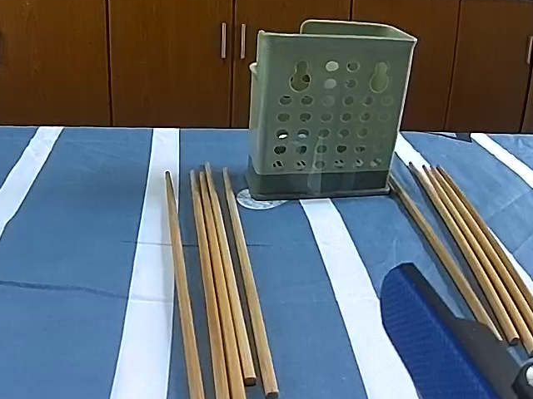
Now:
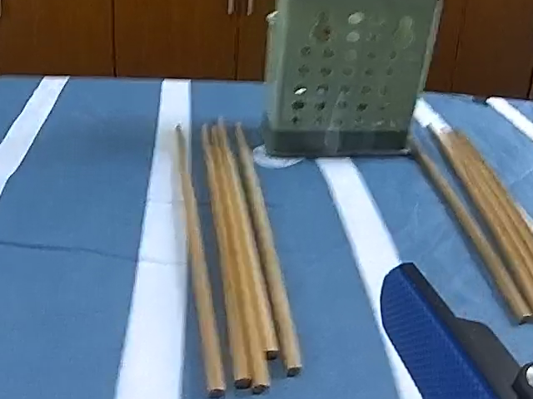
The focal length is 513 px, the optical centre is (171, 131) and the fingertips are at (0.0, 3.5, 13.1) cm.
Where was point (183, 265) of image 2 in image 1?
[170, 302]
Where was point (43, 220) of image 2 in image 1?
[40, 261]
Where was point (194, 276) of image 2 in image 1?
[180, 311]
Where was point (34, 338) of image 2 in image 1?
[31, 367]
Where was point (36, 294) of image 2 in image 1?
[33, 328]
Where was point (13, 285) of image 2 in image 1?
[11, 320]
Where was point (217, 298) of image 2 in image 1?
[201, 331]
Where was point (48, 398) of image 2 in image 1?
out of view
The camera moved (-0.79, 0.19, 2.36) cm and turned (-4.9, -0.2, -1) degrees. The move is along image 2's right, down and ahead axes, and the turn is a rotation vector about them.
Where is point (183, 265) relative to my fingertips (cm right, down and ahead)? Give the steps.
Same point in image 1: (170, 302)
Lens distortion: small
With the camera's turn undone = (170, 302) rotated by (4.9, 0.2, 1) degrees = (169, 254)
Parallax in x = 169 - 183 = -14 px
Pixels from centre = 169 - 171 = -2 px
Depth = (focal length * move right - pixels from centre * move ahead) / parallax = (513 * (-0.79) - (-2) * 2.36) / (-14) = (-405.27 - (-4.72)) / (-14) = -400.55 / (-14) = 28.6 cm
Right of the camera ≈ 0.7 cm
Down from the camera ≈ 7.7 cm
Offset = (right, down, depth) - fingertips = (0.7, 7.7, 28.6) - (0.0, 3.5, 13.1) = (0.7, 4.2, 15.5) cm
Is that point where the fingertips would close? no
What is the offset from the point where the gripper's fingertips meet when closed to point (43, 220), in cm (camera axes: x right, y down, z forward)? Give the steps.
Same point in image 1: (40, 261)
Lens distortion: small
With the camera's turn undone = (40, 261) rotated by (4.9, 0.2, 1) degrees = (42, 213)
Parallax in y = 213 - 220 = -7 px, too small to triangulate
Depth by eye ≈ 31.9 cm
Right of the camera ≈ -8.2 cm
Down from the camera ≈ 5.8 cm
Offset = (right, down, depth) - fingertips = (-8.2, 5.8, 31.9) - (0.0, 3.5, 13.1) = (-8.2, 2.3, 18.8) cm
Is that point where the fingertips would close? no
